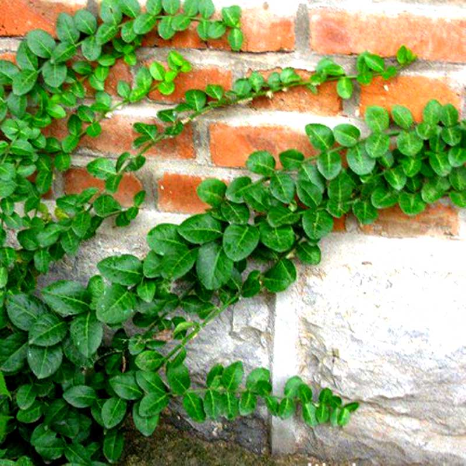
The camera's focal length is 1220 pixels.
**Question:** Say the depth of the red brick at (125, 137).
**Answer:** About 1.68 metres.

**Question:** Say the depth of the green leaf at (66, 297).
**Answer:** About 1.64 metres.

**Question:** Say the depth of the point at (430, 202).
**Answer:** About 1.58 metres.

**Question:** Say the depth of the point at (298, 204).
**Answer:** About 1.65 metres.

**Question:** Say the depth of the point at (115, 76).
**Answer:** About 1.66 metres.

